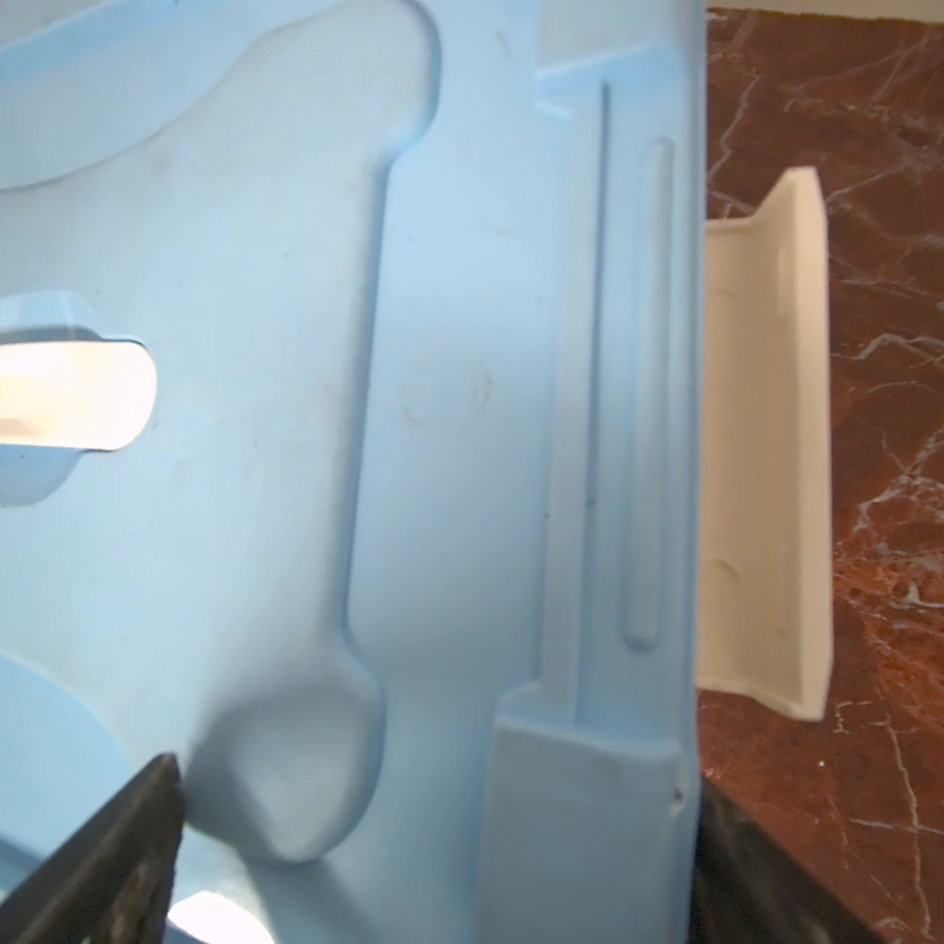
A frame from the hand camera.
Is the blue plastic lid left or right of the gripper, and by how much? 0.7 cm left
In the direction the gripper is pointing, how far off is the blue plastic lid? 1.2 cm
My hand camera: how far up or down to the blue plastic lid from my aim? 3.0 cm up
